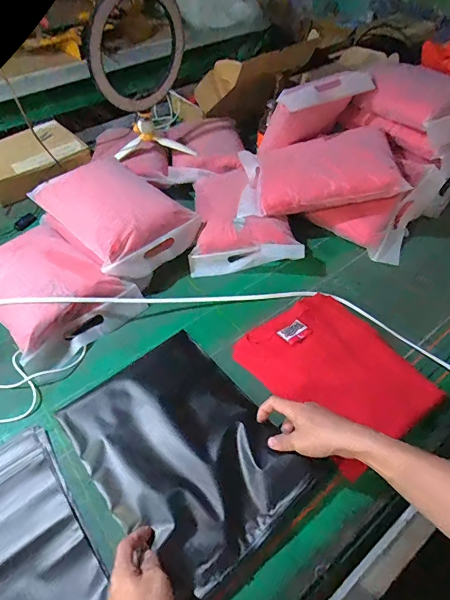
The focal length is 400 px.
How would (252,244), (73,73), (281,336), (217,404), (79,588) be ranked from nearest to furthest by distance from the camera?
(79,588), (217,404), (281,336), (252,244), (73,73)

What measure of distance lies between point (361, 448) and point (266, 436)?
0.151 meters

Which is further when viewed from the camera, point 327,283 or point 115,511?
point 327,283

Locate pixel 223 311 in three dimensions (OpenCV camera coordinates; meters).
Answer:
(-0.002, 0.021, 0.763)

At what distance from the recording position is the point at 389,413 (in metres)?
0.589

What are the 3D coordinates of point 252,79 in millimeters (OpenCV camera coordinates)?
(83, -667, 1197)

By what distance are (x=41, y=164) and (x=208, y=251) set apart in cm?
50.2

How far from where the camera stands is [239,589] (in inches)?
19.02

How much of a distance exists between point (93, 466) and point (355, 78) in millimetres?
932

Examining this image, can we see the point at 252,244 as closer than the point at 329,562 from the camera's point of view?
No

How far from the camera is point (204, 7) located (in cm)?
155.3

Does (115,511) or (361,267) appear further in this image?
(361,267)

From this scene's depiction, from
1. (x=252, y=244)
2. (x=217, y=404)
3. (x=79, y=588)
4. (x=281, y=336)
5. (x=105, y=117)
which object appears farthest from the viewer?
(x=105, y=117)

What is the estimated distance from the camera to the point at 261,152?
0.929 meters

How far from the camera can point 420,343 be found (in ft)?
2.408

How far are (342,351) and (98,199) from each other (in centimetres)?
54.5

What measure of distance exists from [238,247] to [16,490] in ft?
1.849

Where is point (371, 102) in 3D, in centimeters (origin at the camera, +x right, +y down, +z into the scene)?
(33.3, -45.0, 90.5)

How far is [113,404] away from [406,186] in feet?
2.205

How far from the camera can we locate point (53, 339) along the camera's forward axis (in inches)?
27.05

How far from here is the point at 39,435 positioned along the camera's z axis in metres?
0.604

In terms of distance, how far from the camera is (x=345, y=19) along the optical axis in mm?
2267

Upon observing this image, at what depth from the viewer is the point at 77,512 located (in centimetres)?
53.7
